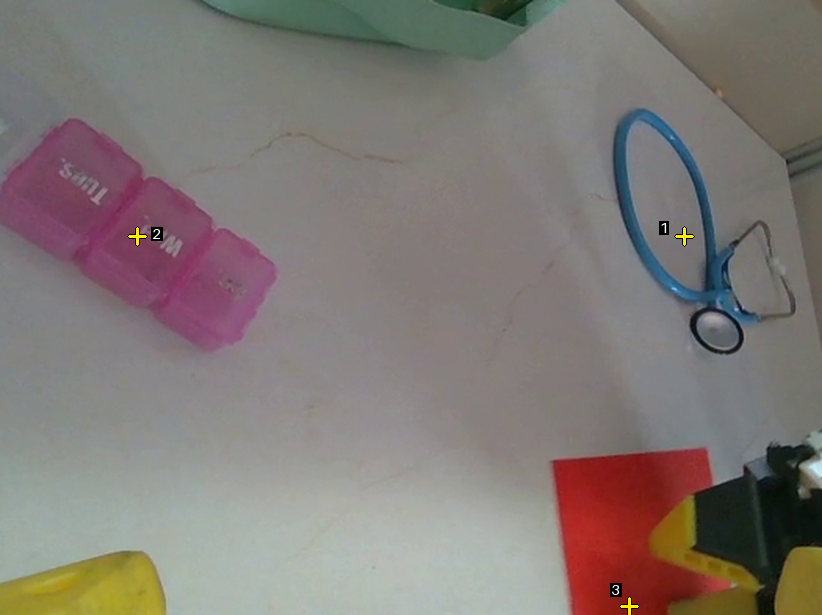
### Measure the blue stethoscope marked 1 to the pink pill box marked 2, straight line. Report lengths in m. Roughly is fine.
0.47 meters.

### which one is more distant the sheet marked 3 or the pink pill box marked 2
The sheet.

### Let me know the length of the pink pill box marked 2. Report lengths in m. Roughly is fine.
0.04 meters.

